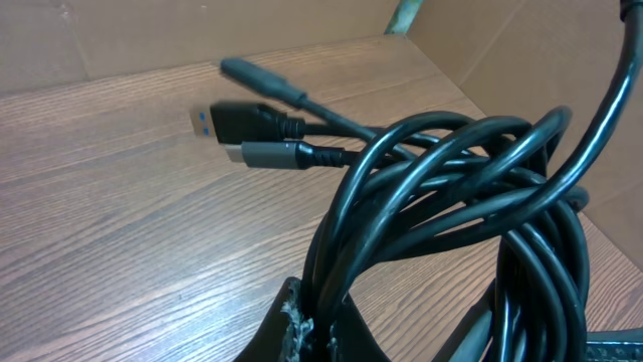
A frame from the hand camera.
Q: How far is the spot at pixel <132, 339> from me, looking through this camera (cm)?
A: 35.5 centimeters
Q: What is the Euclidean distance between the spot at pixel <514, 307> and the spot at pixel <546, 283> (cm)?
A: 1.6 centimeters
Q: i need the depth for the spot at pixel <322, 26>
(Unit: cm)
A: 70.9 centimeters
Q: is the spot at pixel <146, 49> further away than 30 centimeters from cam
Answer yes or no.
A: yes
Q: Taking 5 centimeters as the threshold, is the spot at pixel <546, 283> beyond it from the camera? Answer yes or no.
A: yes
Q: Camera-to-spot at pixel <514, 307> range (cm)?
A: 10.5 centimeters
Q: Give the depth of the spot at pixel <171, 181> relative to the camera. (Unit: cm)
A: 46.8 centimeters
